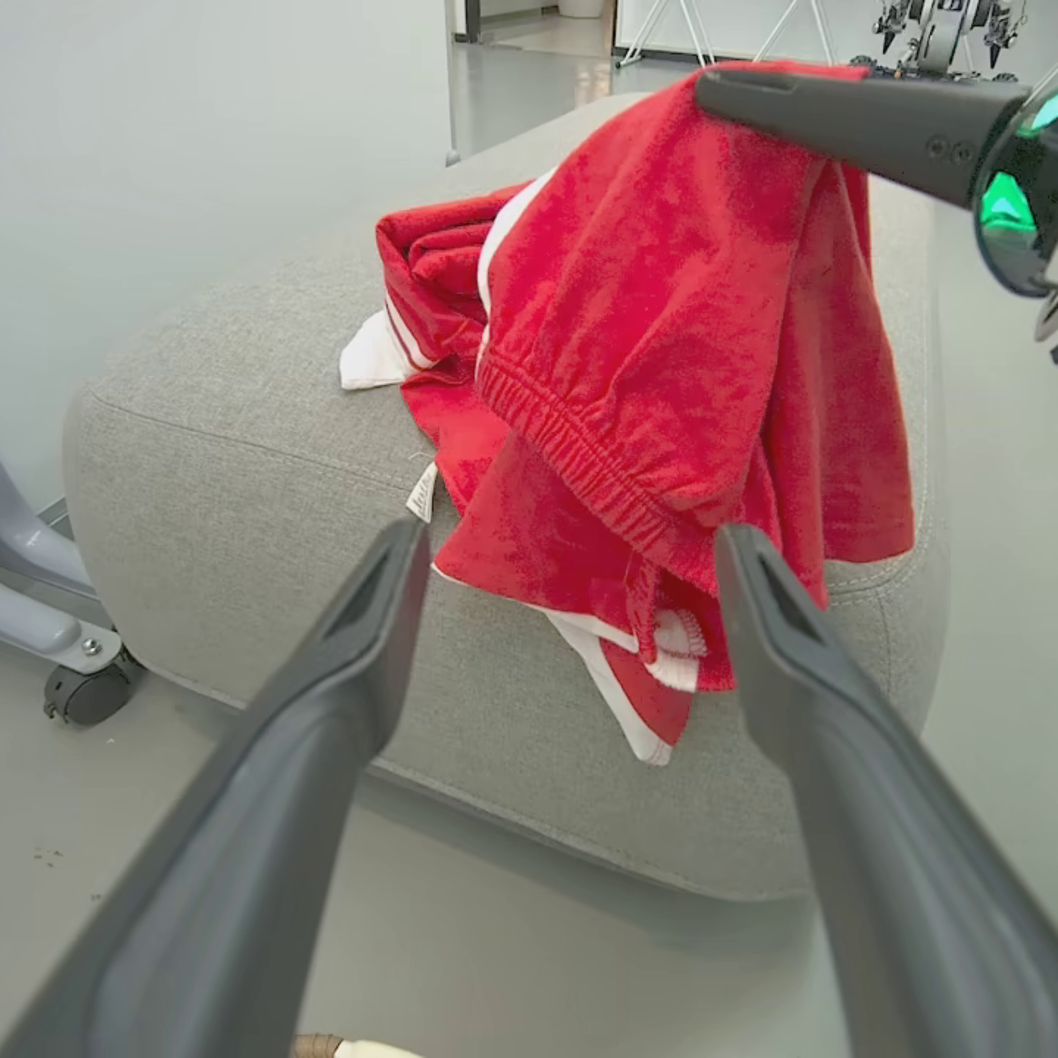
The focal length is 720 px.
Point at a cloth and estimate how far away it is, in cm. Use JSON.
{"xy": [651, 391], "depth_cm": 21.5}
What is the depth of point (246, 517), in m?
0.39
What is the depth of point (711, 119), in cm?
20.2
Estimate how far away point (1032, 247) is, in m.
0.16
